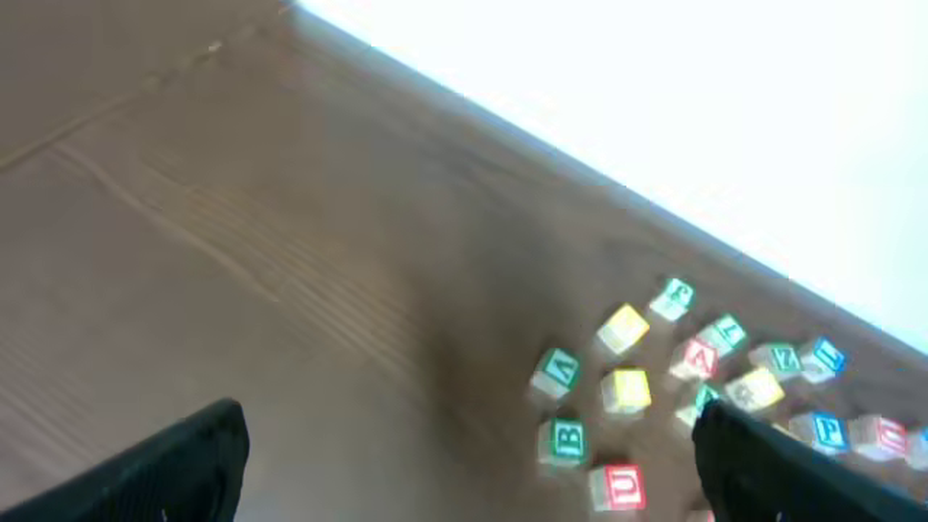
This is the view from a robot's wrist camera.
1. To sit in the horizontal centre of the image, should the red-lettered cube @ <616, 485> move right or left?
left
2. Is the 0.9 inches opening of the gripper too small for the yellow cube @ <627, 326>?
Yes
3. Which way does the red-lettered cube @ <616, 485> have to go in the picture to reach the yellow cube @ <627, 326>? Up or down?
up
